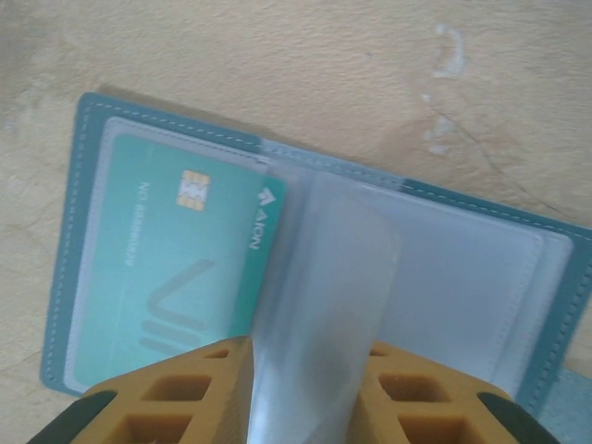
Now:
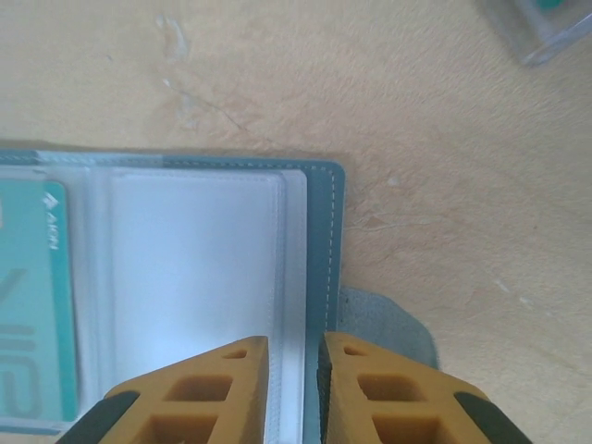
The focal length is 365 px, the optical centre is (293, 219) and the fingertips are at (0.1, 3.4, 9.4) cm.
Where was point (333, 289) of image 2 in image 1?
[554, 366]
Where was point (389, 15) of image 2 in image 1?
out of view
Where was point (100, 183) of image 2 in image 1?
[324, 190]
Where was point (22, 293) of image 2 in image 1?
[202, 285]
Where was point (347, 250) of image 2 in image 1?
[578, 328]
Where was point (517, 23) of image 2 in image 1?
out of view
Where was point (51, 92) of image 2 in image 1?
[289, 77]
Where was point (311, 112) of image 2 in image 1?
[582, 171]
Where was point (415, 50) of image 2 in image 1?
out of view
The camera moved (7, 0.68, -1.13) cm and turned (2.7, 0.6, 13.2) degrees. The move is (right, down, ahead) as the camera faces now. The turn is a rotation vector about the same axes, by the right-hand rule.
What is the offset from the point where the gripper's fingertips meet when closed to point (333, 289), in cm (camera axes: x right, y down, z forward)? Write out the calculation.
Match in image 1: (554, 366)
Lens distortion: small
With the camera's turn undone = (554, 366) rotated by (-2.7, -0.6, -13.2) degrees = (581, 321)
Parallax in x = 581 − 333 = 248 px
Pixels from centre = 581 − 293 = 288 px
Depth = (focal length × move right − pixels from centre × move ahead) ÷ parallax = (365 × 7 − 288 × (-1.13)) ÷ 248 = (2555 − (-325.44)) ÷ 248 = 2880.44 ÷ 248 = 11.6 cm
Right of the camera = (x − centre x) × depth ÷ focal length = (333 − 293) × 11.6 ÷ 365 = 1.3 cm
Down from the camera = (y − centre y) × depth ÷ focal length = (289 − 219) × 11.6 ÷ 365 = 2.2 cm
Offset = (right, down, depth) − fingertips = (1.3, 2.2, 11.6) − (0.1, 3.4, 9.4) = (1.2, -1.2, 2.2) cm
Would the fingertips close on that exact spot? no
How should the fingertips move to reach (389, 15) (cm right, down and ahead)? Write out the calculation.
Match in image 1: out of view, so can't triangulate
Depth by eye ≈ 11.0 cm
Right of the camera = (x − centre x) × depth ÷ focal length = (389 − 293) × 11.0 ÷ 365 = 2.9 cm
Down from the camera = (y − centre y) × depth ÷ focal length = (15 − 219) × 11.0 ÷ 365 = -6.1 cm
Offset = (right, down, depth) − fingertips = (2.9, -6.1, 11.0) − (0.1, 3.4, 9.4) = (2.8, -9.5, 1.6) cm
Would the fingertips close on that exact spot? no
